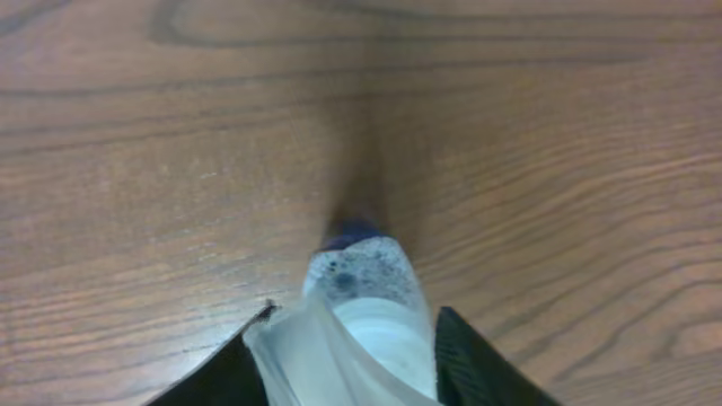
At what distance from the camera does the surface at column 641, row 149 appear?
23.1cm.
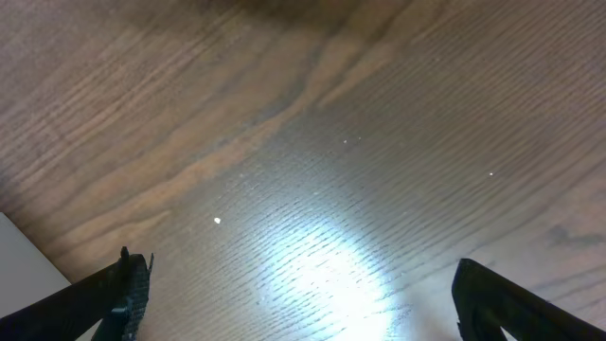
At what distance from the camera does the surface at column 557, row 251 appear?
24.4cm.
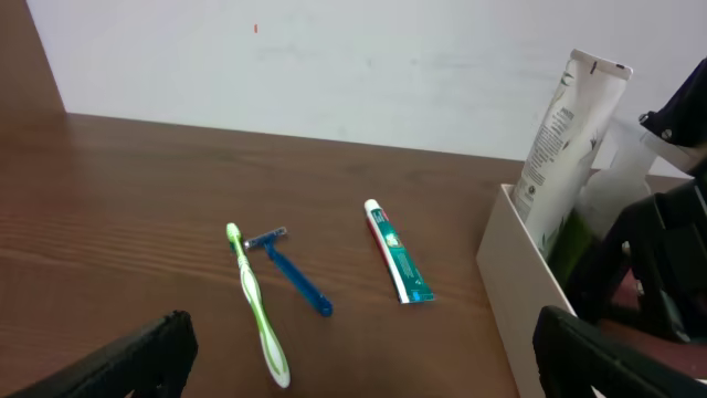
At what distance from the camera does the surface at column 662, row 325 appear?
15.8cm.
